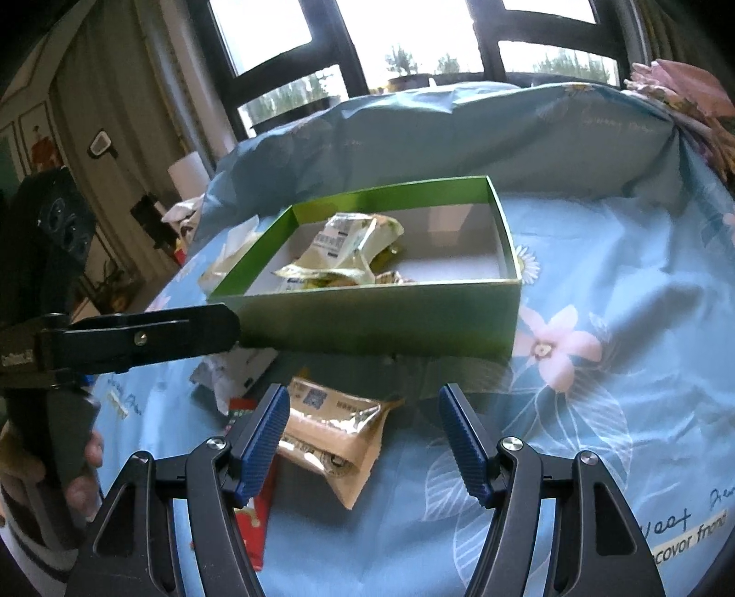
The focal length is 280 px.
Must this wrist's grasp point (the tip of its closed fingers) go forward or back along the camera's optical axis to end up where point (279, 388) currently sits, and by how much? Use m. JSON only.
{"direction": "back", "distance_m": 0.021}

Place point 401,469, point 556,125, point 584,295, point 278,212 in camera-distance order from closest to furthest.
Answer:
point 401,469, point 584,295, point 556,125, point 278,212

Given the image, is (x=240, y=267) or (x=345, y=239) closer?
(x=345, y=239)

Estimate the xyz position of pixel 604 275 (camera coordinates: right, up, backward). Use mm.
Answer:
(229, 37, -198)

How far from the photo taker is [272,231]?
33.2 cm

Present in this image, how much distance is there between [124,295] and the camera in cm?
164.0

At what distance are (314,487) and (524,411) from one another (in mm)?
142

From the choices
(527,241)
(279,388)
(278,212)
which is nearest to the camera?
(279,388)

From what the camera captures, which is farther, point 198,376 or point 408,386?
point 198,376

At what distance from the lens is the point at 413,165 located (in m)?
0.457

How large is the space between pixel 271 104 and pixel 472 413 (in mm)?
1501

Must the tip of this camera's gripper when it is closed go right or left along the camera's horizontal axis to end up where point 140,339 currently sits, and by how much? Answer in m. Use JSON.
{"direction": "left", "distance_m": 0.072}

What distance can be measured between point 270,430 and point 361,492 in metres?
0.091

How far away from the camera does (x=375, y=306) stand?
0.190 metres

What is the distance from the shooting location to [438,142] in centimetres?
42.2

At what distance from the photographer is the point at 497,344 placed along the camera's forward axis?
0.185 metres

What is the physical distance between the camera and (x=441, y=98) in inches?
15.97

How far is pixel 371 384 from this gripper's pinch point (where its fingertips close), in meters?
0.081

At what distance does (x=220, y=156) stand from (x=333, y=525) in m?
1.493

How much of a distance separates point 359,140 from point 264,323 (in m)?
0.428

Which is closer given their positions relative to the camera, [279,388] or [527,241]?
[279,388]

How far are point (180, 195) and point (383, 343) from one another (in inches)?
49.01

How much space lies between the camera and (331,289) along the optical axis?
0.189m

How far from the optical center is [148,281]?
6.015 ft

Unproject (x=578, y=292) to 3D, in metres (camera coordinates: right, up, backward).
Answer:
(0.188, 0.019, -0.197)

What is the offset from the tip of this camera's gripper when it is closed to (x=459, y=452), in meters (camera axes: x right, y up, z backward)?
(0.031, -0.011, 0.043)

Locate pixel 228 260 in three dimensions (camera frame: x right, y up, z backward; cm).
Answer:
(-17.8, 7.0, -33.4)
